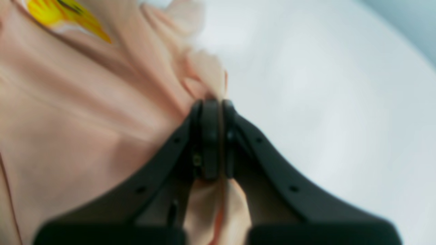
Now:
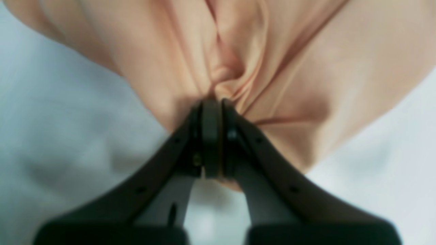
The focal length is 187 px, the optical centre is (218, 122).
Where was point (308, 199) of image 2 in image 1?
on the gripper
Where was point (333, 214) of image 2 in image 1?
on the gripper
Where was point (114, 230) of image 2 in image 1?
on the gripper
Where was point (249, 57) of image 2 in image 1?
out of view
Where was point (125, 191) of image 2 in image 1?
on the gripper
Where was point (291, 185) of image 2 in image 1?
on the gripper
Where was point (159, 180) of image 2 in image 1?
on the gripper
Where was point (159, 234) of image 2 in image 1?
on the gripper
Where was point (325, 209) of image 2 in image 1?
on the gripper
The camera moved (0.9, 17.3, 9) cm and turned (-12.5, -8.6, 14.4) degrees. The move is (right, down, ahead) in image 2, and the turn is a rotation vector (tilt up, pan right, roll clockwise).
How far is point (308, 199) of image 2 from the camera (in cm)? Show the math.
Same point in image 1: it moves with the camera, so can't triangulate
Estimated depth ≈ 5.4 cm
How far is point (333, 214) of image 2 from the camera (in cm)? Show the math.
Same point in image 1: it moves with the camera, so can't triangulate
Estimated depth ≈ 5.0 cm
